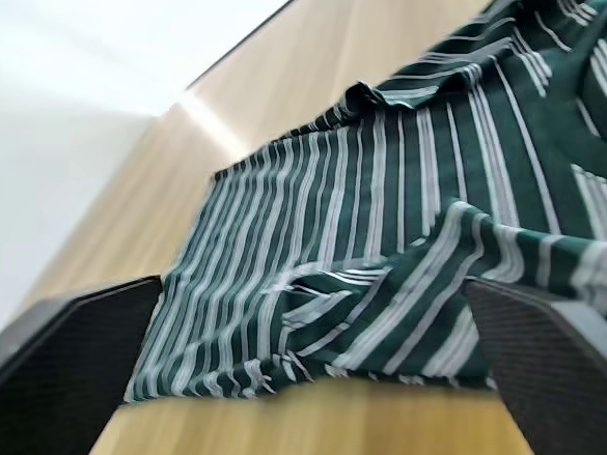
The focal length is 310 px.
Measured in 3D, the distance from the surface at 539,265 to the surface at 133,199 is 0.682 m.
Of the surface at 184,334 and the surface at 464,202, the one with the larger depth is the surface at 184,334.
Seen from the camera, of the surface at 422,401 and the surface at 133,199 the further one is the surface at 133,199.
